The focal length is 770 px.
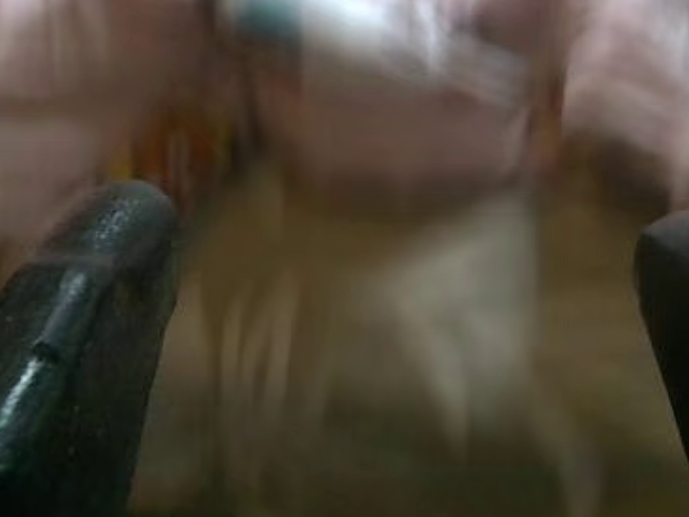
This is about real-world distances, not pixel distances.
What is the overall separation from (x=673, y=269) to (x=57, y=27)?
1.016 ft

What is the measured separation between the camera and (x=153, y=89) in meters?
0.354

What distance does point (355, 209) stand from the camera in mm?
388

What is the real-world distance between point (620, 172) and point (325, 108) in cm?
14.2

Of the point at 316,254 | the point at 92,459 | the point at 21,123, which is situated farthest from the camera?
the point at 316,254

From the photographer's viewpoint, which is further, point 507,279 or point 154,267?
point 507,279

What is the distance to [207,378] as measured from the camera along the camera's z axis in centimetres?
38.0

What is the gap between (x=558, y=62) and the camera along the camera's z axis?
0.394 m

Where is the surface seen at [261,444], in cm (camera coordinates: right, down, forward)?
(-4.3, 9.7, 40.8)

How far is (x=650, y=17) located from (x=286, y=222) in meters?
0.201

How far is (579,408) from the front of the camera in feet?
1.155

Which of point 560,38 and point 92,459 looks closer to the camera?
point 92,459

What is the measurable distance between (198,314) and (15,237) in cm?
9.1

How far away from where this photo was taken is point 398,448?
38.0cm

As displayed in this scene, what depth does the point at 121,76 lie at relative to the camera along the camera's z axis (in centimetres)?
34.3

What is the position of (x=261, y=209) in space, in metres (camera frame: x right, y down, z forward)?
(-0.043, -0.025, 0.390)

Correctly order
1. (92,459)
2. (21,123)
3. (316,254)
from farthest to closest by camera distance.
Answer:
1. (316,254)
2. (21,123)
3. (92,459)

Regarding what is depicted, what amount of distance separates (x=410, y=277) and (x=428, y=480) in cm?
10.4

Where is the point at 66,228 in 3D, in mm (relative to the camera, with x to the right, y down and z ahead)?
(-32, -3, 86)

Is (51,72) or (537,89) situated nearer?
(51,72)

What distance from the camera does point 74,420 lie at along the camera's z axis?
0.065 metres

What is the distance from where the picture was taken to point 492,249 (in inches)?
14.91

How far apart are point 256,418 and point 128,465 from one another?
1.040ft
